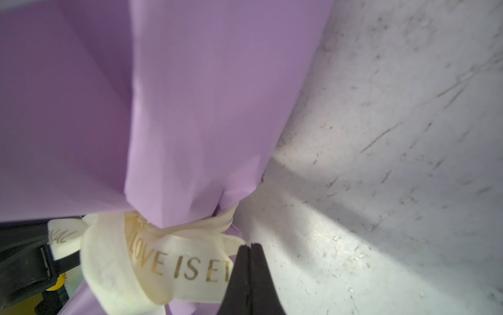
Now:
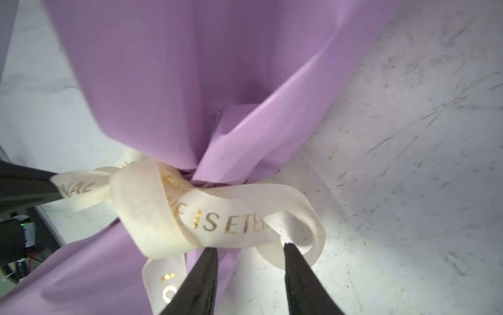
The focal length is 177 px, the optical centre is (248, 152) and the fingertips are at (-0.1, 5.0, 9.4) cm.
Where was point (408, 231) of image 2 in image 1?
[427, 255]
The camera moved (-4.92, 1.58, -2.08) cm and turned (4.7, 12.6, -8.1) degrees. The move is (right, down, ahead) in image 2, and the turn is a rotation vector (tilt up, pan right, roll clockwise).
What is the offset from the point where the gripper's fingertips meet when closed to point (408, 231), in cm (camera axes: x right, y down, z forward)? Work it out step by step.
Match in image 1: (427, 255)
Lens distortion: small
Without the rotation = (427, 255) rotated by (-4.7, -12.6, 8.1) degrees = (354, 276)
Parallax in x = 354 - 408 = -54 px
Pixels from centre = 354 - 248 = 106 px
Depth = (focal length * move right - pixels from centre * move ahead) / parallax = (177 * (-4.92) - 106 * (-2.08)) / (-54) = (-870.84 - (-220.48)) / (-54) = -650.36 / (-54) = 12.0 cm
Right of the camera ≈ 10.9 cm
Down from the camera ≈ 5.0 cm
Offset = (right, down, depth) - fingertips = (10.9, 5.0, 12.0) - (-0.1, 5.0, 9.4) = (11.0, 0.0, 2.6) cm
Between the fingers? no
